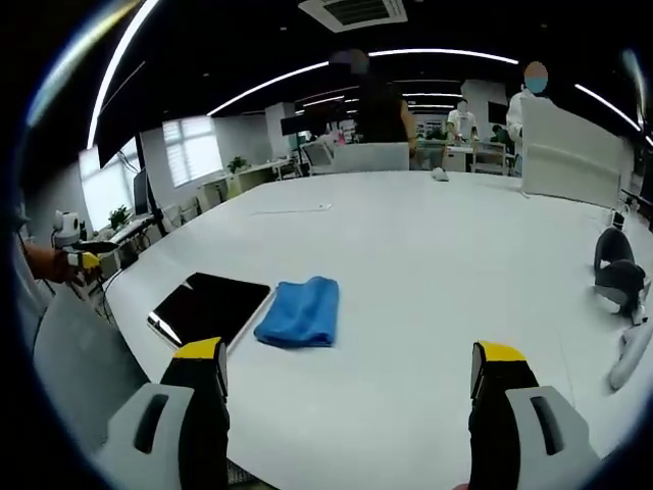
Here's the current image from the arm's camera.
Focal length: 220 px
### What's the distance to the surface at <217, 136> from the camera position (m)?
around 4.52 meters

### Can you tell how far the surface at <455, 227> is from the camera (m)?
around 0.42 meters

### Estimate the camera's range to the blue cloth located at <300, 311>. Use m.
around 0.24 meters

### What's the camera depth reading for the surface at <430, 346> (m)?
around 0.20 meters

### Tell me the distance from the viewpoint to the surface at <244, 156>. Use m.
around 5.32 meters

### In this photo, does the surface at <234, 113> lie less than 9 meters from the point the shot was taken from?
yes

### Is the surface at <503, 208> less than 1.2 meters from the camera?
yes

